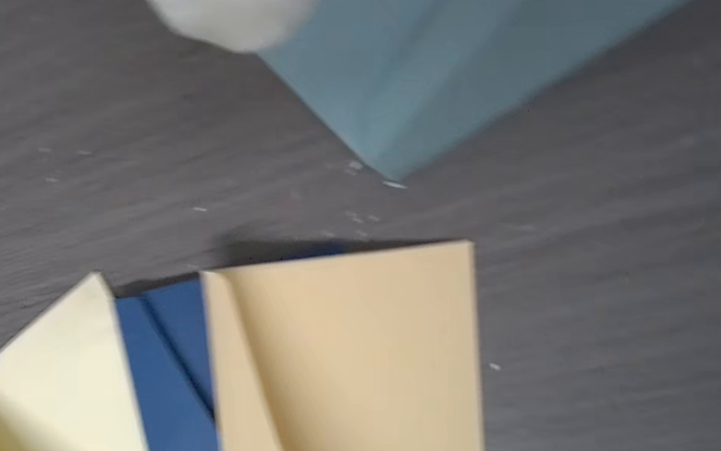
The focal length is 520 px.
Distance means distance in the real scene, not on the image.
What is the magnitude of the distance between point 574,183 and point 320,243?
0.098 metres

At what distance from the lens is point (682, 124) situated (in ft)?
0.782

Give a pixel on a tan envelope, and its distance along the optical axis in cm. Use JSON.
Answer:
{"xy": [367, 427], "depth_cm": 23.0}

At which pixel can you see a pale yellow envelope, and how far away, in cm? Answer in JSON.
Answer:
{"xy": [79, 437], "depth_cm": 22.6}

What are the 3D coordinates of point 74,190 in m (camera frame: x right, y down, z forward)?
(-0.140, -0.018, 0.231)

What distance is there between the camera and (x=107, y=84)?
232 millimetres

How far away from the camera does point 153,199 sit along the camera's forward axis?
0.761ft

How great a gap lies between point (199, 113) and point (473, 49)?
0.114 m

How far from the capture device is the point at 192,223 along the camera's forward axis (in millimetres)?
232

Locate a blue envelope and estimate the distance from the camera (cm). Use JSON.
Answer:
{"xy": [183, 404], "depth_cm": 22.4}

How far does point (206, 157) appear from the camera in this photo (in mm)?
233

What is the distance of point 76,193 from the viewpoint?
0.759 feet

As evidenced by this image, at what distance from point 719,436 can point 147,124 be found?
10.19 inches

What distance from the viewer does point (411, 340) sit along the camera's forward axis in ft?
0.757

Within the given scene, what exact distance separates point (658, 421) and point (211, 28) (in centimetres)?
21.8

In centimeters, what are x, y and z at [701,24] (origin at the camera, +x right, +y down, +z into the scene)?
(11.3, -6.4, 23.9)

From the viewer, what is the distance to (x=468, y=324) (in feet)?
0.765
